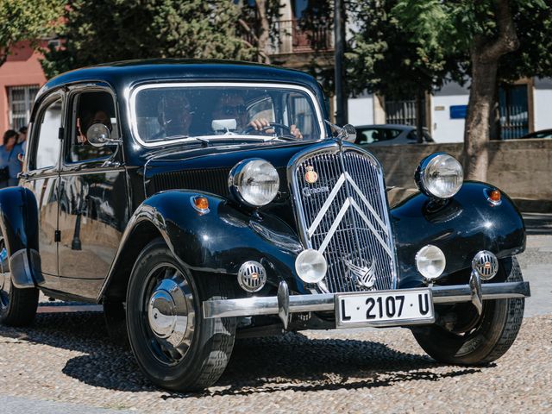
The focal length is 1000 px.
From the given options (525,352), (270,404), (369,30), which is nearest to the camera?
(270,404)

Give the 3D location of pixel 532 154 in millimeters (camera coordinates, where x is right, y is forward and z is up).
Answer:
(5337, 20797, 1085)

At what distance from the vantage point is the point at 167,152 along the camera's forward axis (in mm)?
6223

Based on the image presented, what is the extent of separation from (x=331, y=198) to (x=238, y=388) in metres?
1.16

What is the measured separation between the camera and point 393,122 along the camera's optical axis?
127ft

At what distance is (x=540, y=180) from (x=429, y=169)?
15507mm

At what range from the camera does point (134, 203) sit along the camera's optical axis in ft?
20.2

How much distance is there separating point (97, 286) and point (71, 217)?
2.00 feet

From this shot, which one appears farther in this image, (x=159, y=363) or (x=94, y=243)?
(x=94, y=243)

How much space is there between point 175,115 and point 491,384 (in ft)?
8.63

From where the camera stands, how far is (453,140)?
38156 mm

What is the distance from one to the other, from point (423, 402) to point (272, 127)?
241 centimetres

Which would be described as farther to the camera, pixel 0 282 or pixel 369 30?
pixel 369 30

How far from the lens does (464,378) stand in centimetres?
566

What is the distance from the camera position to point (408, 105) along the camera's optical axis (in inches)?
1506

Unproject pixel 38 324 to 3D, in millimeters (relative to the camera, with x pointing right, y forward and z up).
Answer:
(-1953, 8219, -968)

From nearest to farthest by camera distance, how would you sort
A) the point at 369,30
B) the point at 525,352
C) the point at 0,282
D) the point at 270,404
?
the point at 270,404 → the point at 525,352 → the point at 0,282 → the point at 369,30

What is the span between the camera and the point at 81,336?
24.8ft

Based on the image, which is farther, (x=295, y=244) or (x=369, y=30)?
(x=369, y=30)

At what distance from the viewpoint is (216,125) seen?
654 cm

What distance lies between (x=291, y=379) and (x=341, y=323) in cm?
79

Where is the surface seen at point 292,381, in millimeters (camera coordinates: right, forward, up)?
(95, 5672, -991)

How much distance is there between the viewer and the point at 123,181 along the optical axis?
627 cm
